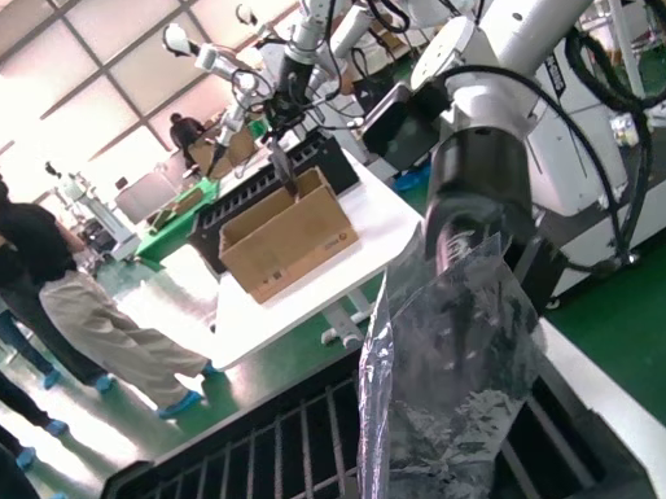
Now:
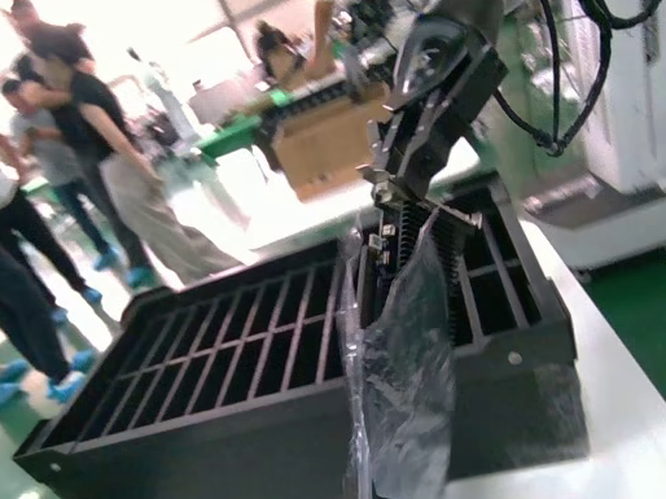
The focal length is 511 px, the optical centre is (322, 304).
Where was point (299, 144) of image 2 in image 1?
[245, 246]
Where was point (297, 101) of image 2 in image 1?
[229, 194]
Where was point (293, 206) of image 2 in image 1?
[254, 312]
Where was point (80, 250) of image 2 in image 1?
[31, 376]
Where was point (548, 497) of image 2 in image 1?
out of view
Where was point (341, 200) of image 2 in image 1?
[303, 296]
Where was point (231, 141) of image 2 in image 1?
[170, 241]
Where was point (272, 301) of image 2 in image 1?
[270, 462]
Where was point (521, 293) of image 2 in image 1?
[554, 416]
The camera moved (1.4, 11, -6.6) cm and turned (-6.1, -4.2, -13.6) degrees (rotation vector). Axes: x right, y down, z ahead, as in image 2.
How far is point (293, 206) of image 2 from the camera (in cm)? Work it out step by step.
Same point in image 1: (254, 312)
Lens distortion: small
Without the rotation = (254, 312) rotated by (6.1, 4.2, 13.6) degrees = (298, 246)
Parallax in y = 246 - 206 = 40 px
Pixels from centre = 246 - 304 = -58 px
Depth = (focal length × move down - pixels from centre × move ahead) / parallax = (511 × 11 - (-58) × (-6.6)) / 40 = (5621 - 382.8) / 40 = 5238.2 / 40 = 131.0 cm
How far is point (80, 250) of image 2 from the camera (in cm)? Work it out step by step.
Same point in image 1: (31, 376)
Lens distortion: small
Without the rotation = (31, 376) rotated by (6.1, 4.2, 13.6) degrees = (77, 257)
Parallax in y = 257 - 250 = 7 px, too small to triangulate
Depth by eye ≈ 488.1 cm
